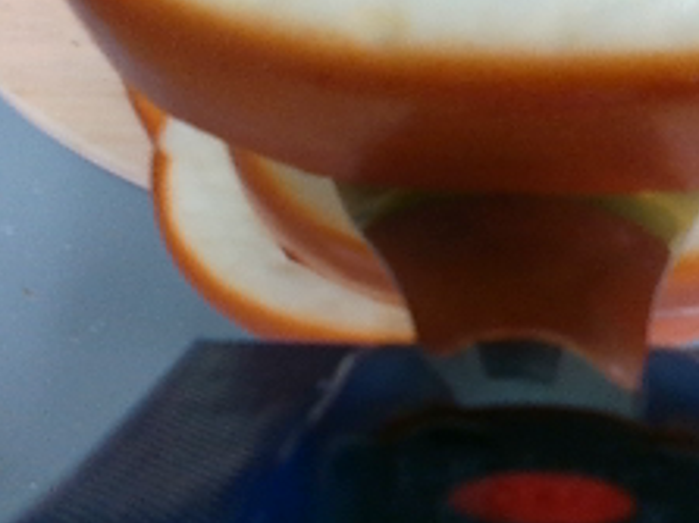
**Question:** Could you tell me how far apart the spot at pixel x=61, y=98 and the twin slice at pixel x=233, y=220 really are? No need to be exact.
**Answer:** Approximately 2 inches

**Question:** How far back from the lens is the twin slice at pixel x=233, y=220? No need to be exact.
**Answer:** Approximately 5 inches

**Question:** Estimate the real-world distance between the spot at pixel x=321, y=267 and the spot at pixel x=130, y=330. No need to be exact.
**Answer:** Approximately 2 inches

**Question:** Give me the range from the camera to the spot at pixel x=61, y=98. No need to be exact.
**Answer:** Approximately 6 inches

**Question:** What is the true 3D distance from the spot at pixel x=130, y=280 to the spot at pixel x=274, y=292? No need to be exact.
**Answer:** Approximately 2 inches

